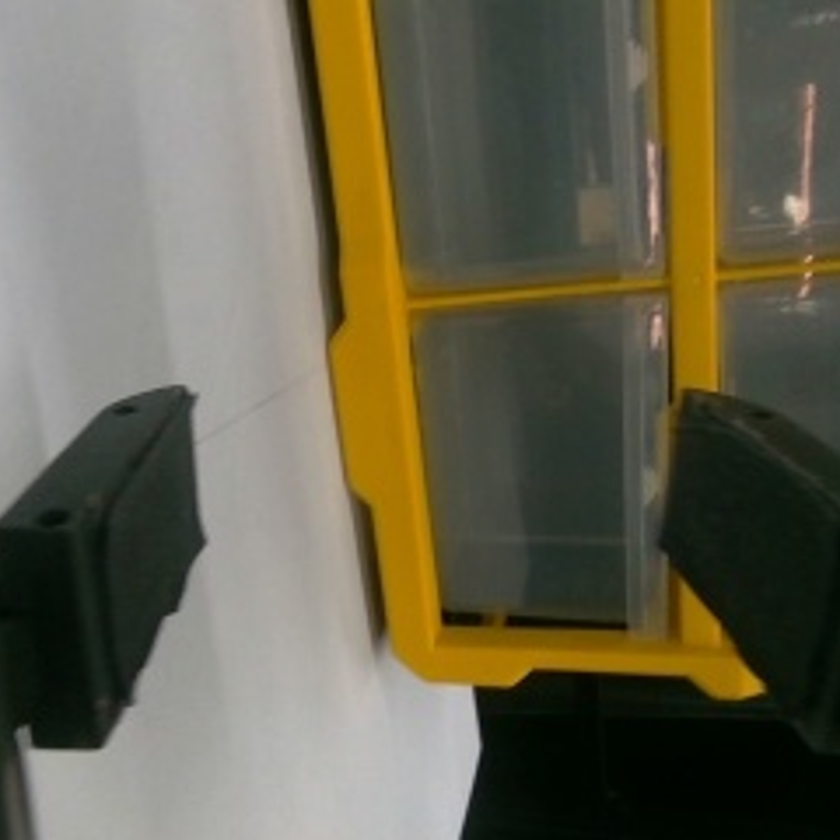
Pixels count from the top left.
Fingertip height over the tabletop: 6 cm.
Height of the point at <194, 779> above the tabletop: 0 cm.
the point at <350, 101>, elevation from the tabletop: 2 cm.
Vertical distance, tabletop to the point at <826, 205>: 15 cm.
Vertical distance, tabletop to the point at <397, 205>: 3 cm.
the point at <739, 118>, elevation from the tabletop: 13 cm.
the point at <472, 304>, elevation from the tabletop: 5 cm.
